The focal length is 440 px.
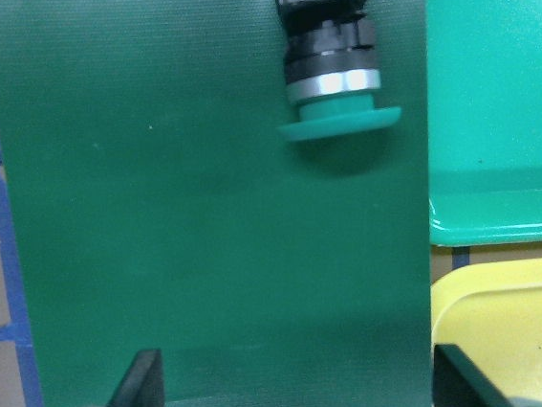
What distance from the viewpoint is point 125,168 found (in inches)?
6.15

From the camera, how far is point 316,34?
5.55 inches

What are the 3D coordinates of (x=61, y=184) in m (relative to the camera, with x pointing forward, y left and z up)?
(0.155, 0.074, 0.007)

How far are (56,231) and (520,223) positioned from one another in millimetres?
208

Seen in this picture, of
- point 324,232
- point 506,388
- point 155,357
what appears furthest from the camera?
point 506,388

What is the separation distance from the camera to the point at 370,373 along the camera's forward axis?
0.577 ft

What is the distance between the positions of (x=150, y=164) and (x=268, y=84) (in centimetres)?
5.0

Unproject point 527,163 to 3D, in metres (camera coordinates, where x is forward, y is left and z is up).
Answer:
(0.236, -0.135, 0.021)

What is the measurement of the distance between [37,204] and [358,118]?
0.377 feet

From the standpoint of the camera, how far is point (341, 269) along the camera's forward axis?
16.8cm

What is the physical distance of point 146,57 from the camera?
0.151m

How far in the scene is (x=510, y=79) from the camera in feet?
0.748

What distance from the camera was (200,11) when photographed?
15.0 centimetres

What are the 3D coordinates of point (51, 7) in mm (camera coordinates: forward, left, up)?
(146, 74, 66)

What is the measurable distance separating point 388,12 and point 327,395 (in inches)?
5.68

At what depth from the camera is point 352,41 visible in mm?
140

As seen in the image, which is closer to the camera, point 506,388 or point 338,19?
point 338,19

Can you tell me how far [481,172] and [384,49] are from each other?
113mm

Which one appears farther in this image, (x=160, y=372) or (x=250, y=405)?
(x=250, y=405)

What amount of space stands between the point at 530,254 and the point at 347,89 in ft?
0.526

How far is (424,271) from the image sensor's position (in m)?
0.169

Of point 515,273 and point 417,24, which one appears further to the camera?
point 515,273

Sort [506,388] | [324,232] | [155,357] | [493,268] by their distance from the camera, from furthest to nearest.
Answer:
1. [506,388]
2. [493,268]
3. [324,232]
4. [155,357]
